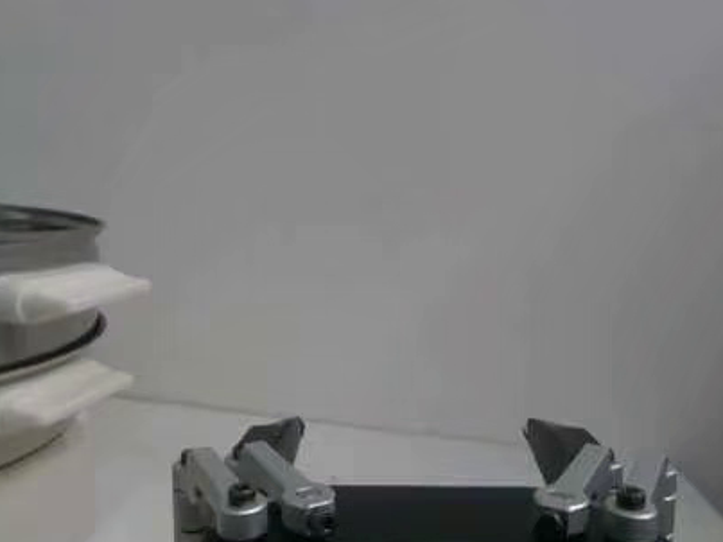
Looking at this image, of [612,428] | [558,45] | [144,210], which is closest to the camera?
[558,45]

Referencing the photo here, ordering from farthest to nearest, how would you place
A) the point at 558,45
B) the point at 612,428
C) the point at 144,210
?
1. the point at 144,210
2. the point at 612,428
3. the point at 558,45

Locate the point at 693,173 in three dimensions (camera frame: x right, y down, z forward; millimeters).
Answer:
(325, -96, 561)

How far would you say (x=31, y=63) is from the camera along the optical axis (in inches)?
25.73

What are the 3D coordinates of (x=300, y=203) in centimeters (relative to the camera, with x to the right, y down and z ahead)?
(-6.3, -7.0, 62.5)

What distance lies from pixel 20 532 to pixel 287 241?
1.182 feet

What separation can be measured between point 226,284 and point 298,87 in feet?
0.729

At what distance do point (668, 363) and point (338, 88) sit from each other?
44.1 cm

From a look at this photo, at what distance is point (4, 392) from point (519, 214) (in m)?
0.461

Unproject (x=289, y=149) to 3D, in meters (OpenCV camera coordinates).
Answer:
(-0.073, -0.125, 0.620)

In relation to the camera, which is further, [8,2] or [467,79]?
[8,2]

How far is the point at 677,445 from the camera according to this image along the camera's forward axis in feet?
1.968

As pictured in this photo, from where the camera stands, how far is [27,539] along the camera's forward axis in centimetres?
35.6

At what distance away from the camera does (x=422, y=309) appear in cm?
61.9

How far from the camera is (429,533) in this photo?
142mm

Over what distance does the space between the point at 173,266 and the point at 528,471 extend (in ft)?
1.421

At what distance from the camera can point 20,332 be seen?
32.4 centimetres

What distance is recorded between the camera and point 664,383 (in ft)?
1.943

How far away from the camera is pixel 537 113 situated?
0.576 metres

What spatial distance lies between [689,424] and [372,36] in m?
0.517

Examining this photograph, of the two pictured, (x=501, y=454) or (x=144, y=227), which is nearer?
(x=501, y=454)

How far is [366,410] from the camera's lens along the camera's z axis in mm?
643
